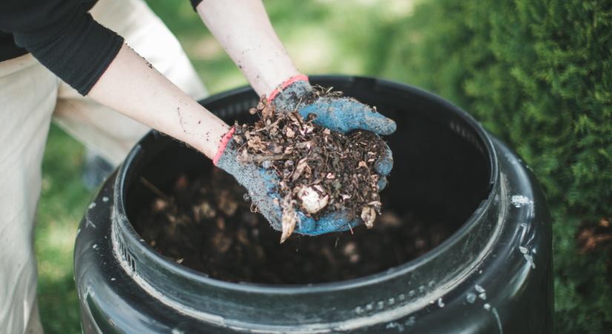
1. Work out how long the compost bin rim is.
0.54 metres
2. which is nearer, the pink glove cuff @ x=287, y=84 or the compost bin rim
the compost bin rim
